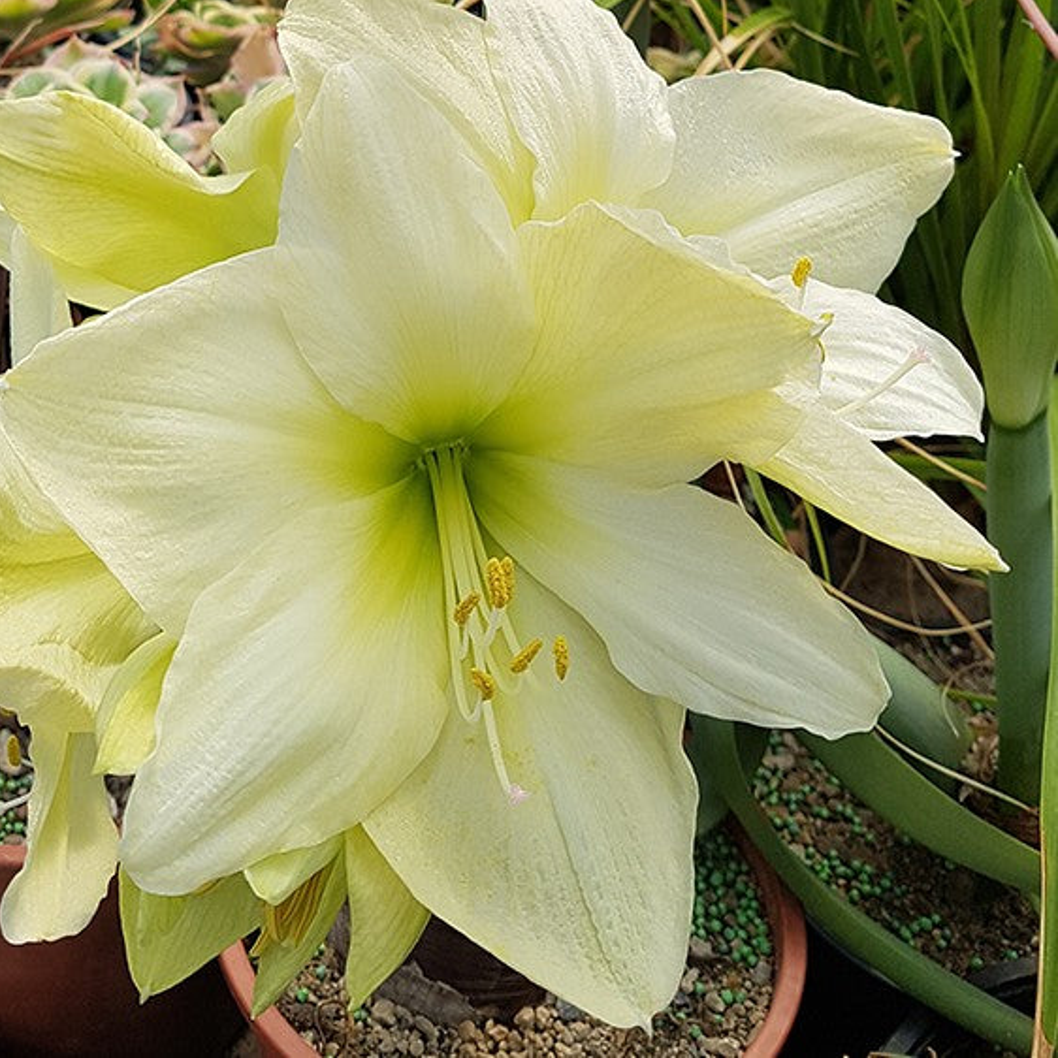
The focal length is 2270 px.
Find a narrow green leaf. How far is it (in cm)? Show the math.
Position in the image: (925, 810)
Endpoints: (801, 733), (1040, 885)
Span in the image = √((1040 - 801)² + (885 - 733)²) = 283 px
Real span ≈ 7.6 cm
Depth = focal length × real span / span in the image = 2270 × 7.6 / 283 = 61.0 cm
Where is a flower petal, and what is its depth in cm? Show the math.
Position in the image: (561, 838)
Endpoints: (520, 586), (607, 1019)
Span in the image = √((607 - 520)² + (1019 - 586)²) = 442 px
Real span ≈ 8.3 cm
Depth = focal length × real span / span in the image = 2270 × 8.3 / 442 = 42.6 cm
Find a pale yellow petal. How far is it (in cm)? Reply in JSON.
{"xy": [108, 191], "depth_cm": 43.2}
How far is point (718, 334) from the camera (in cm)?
40.2
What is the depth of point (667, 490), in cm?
43.4
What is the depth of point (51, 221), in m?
0.43
